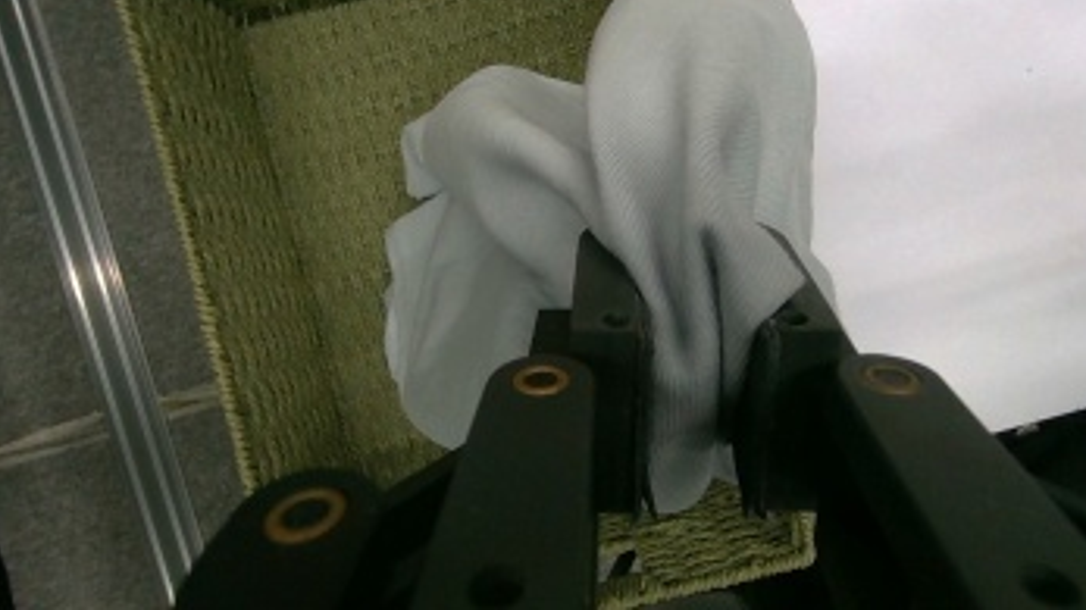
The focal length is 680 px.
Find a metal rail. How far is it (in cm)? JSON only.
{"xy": [70, 251], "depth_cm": 106.7}
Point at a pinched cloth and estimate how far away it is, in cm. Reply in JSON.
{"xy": [696, 173], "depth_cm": 9.3}
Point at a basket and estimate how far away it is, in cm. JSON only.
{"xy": [258, 173], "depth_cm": 40.2}
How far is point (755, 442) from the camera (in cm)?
8.4
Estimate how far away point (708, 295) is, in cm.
9.2
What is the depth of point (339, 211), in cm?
42.8
